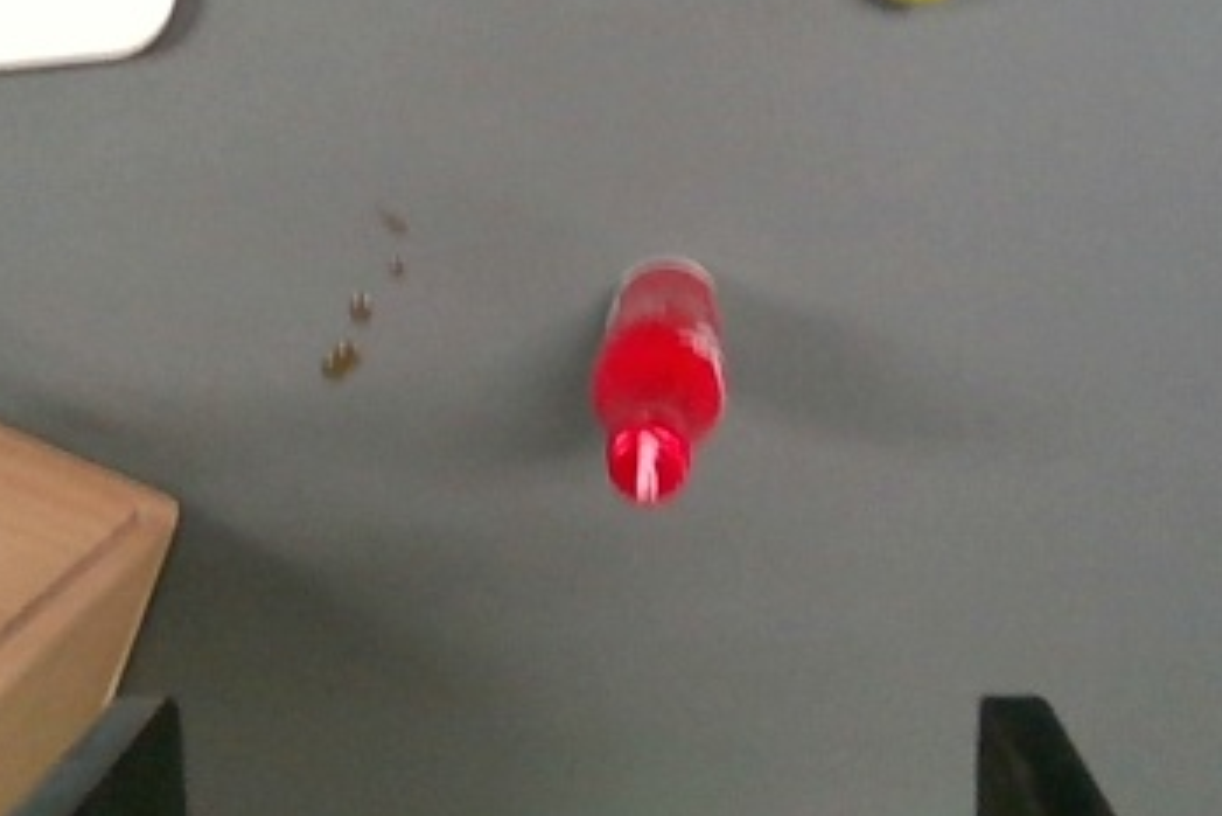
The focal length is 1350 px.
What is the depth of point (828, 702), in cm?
66.7
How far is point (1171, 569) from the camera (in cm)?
64.3
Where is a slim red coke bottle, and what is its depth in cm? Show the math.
Position in the image: (660, 372)
Edges: (593, 381), (723, 381)
Span in pixels = 723 - 593 = 130 px
Physical span: about 4.8 cm
Depth = focal length * physical span / span in pixels = 1350 * 4.8 / 130 = 49.8 cm
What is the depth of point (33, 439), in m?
0.649
